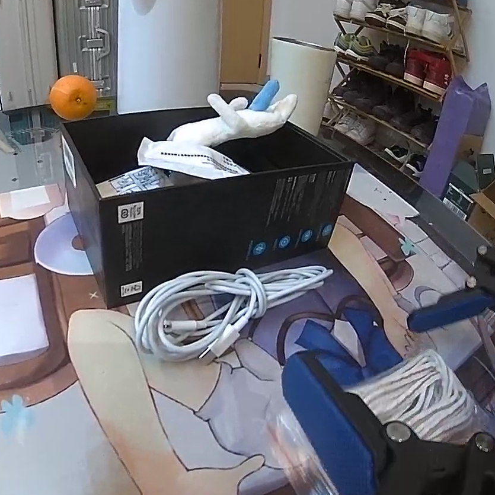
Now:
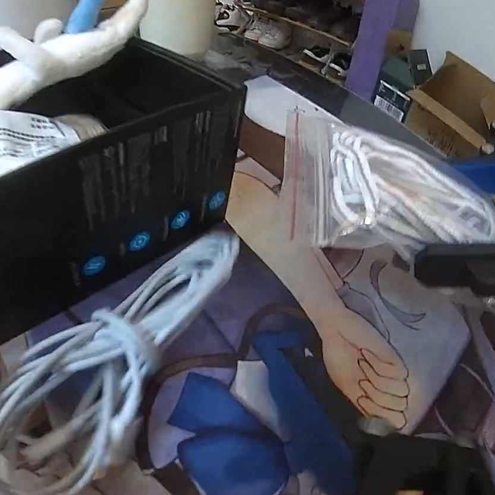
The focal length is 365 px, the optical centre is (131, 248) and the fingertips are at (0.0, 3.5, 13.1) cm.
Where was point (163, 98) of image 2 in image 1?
[301, 163]
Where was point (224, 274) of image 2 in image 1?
[327, 273]
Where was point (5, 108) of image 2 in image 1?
[207, 146]
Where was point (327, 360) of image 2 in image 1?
[386, 330]
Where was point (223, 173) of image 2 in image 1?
[333, 213]
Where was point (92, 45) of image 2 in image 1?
[266, 120]
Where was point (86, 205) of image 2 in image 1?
[271, 206]
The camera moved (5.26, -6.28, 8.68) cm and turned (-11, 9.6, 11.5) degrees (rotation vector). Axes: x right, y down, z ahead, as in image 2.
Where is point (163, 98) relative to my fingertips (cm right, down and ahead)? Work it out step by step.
Same point in image 1: (301, 163)
Lens distortion: too large to triangulate
Depth by eye ≈ 16.6 cm
Right of the camera ≈ 1.6 cm
Down from the camera ≈ -7.3 cm
From the fingertips = (right, down, depth) - fingertips = (1.6, -7.3, 16.6) - (0.0, 3.5, 13.1) = (1.6, -10.8, 3.5) cm
If I closed now, would that point be between the fingertips? no
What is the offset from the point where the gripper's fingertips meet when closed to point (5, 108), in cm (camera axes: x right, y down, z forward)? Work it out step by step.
Same point in image 1: (207, 146)
Lens distortion: too large to triangulate
Depth by eye ≈ 15.7 cm
Right of the camera ≈ -6.0 cm
Down from the camera ≈ -6.6 cm
From the fingertips = (right, down, depth) - fingertips = (-6.0, -6.6, 15.7) - (0.0, 3.5, 13.1) = (-6.0, -10.1, 2.6) cm
If I closed now, would that point be between the fingertips? no
